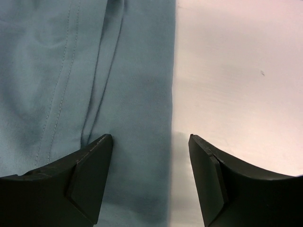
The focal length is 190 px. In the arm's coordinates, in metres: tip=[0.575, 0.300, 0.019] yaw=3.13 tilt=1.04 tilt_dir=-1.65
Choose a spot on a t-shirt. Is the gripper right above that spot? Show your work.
T-shirt: pixel (94, 71)
Where the gripper would land: (149, 139)
Gap right in the picture ≈ -0.046 m
Gap up in the picture ≈ 0.056 m
Picture right, in the arm's axes = (cos(yaw), sin(yaw)) = (cos(3.13), sin(3.13)) = (-1.000, 0.012)
Picture up, in the arm's axes = (-sin(yaw), cos(yaw)) = (-0.012, -1.000)
Move = gap right × picture right + gap up × picture up = -0.046 × (-1.000, 0.012) + 0.056 × (-0.012, -1.000) = (0.045, -0.057) m
Goal = tip + move = (0.575, 0.300) + (0.045, -0.057) = (0.620, 0.243) m
Length of the move = √(0.045² + (-0.057)²) = 0.073 m
Lined up (within 0.02 m)? 0.073 ≥ 0.02, so no
